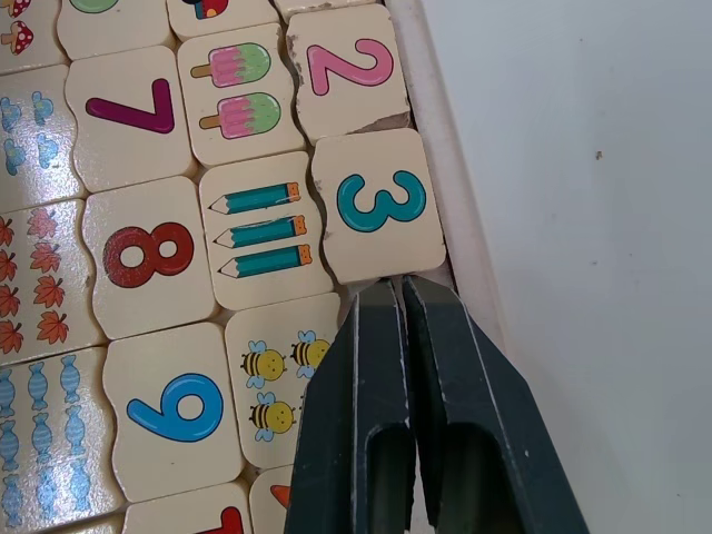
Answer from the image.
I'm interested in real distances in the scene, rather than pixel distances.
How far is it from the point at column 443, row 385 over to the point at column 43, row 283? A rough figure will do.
roughly 10 cm

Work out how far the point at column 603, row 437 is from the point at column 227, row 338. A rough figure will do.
roughly 9 cm

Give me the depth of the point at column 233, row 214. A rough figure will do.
roughly 10 cm

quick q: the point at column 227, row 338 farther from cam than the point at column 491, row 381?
yep

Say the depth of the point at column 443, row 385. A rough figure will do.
roughly 6 cm

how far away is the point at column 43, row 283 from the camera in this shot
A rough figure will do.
roughly 10 cm

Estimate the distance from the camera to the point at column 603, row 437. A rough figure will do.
roughly 10 cm

